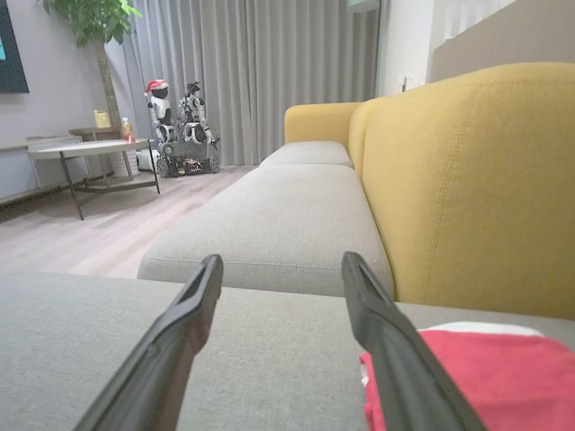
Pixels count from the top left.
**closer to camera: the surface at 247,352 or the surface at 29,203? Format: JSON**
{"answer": "surface at 247,352"}

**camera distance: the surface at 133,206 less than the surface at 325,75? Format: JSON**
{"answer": true}

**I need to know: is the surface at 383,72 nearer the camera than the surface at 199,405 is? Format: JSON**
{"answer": false}

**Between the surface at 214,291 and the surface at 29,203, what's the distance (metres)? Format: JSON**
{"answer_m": 3.17}

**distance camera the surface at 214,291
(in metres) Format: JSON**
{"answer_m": 0.09}

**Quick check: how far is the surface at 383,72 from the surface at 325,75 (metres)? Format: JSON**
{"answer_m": 0.76}

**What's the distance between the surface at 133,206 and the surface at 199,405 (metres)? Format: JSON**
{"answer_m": 2.27}

